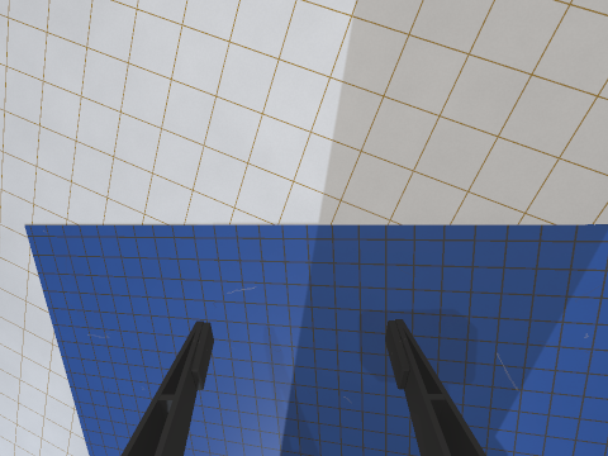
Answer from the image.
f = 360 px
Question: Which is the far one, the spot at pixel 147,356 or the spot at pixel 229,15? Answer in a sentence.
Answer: Out of the spot at pixel 147,356 and the spot at pixel 229,15, the one further from the camera is the spot at pixel 147,356.

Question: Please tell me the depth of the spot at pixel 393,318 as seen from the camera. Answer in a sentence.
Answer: Looking through the camera, the spot at pixel 393,318 is about 173 millimetres away.

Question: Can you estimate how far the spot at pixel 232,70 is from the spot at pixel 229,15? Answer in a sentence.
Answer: The direct distance between the spot at pixel 229,15 and the spot at pixel 232,70 works out to 21 millimetres.

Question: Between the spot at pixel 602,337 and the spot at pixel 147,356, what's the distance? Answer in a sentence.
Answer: The spot at pixel 602,337 and the spot at pixel 147,356 are 226 millimetres apart.

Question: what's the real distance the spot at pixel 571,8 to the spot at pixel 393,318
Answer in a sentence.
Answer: The estimated distance from the spot at pixel 393,318 to the spot at pixel 571,8 is 134 millimetres.

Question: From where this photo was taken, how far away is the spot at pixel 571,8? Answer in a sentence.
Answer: The spot at pixel 571,8 is at a depth of 128 millimetres.

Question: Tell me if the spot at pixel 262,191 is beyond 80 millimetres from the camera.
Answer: Yes

